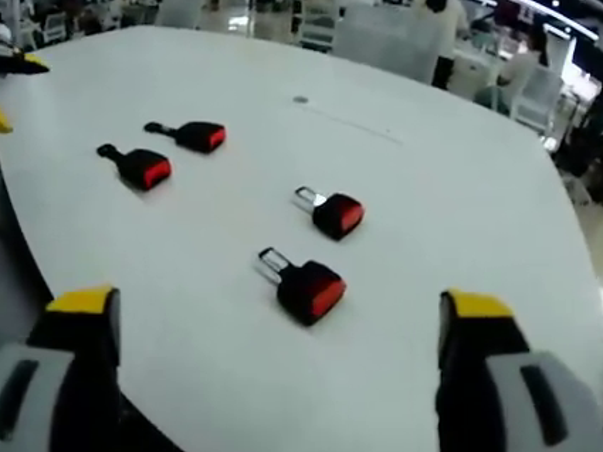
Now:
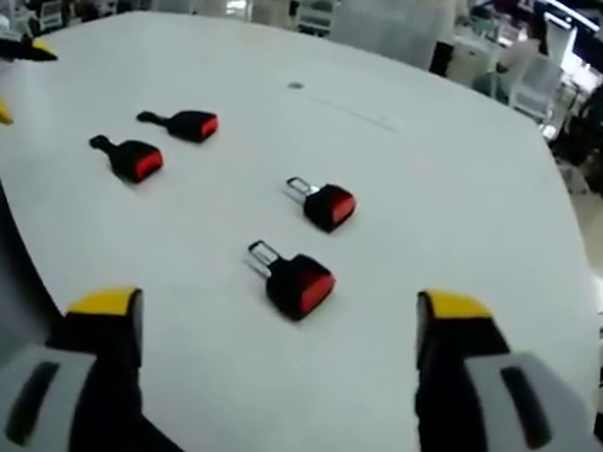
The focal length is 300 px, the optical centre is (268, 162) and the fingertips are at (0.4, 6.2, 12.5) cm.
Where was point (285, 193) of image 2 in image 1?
[293, 202]
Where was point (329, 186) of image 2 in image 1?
[338, 195]
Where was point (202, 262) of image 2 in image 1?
[211, 269]
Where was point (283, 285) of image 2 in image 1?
[294, 291]
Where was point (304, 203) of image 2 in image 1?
[312, 212]
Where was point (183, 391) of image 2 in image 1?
[189, 396]
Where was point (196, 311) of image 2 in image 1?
[206, 316]
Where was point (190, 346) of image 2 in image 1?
[199, 351]
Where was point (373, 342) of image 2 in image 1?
[386, 346]
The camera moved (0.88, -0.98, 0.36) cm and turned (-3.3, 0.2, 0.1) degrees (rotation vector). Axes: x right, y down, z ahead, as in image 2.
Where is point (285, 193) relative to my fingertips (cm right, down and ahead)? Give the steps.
Same point in image 1: (293, 202)
Lens distortion: small
With the camera's turn undone = (293, 202) rotated by (3.3, -0.2, -0.1) degrees = (292, 184)
Parallax in y = 184 - 193 = -9 px, too small to triangulate
Estimated depth ≈ 37.1 cm
Right of the camera = (x - centre x) × depth / focal length = (285 - 268) × 37.1 / 300 = 2.1 cm
Down from the camera = (y - centre y) × depth / focal length = (193 - 162) × 37.1 / 300 = 3.8 cm
From the fingertips = (right, down, depth) - fingertips = (2.1, 3.8, 37.1) - (0.4, 6.2, 12.5) = (1.7, -2.4, 24.6) cm
Between the fingers? no
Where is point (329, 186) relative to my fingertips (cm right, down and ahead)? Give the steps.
Same point in image 1: (338, 195)
Lens distortion: too large to triangulate
Estimated depth ≈ 34.6 cm
Right of the camera ≈ 7.2 cm
Down from the camera ≈ 2.8 cm
From the fingertips = (right, down, depth) - fingertips = (7.2, 2.8, 34.6) - (0.4, 6.2, 12.5) = (6.8, -3.4, 22.1) cm
Between the fingers? no
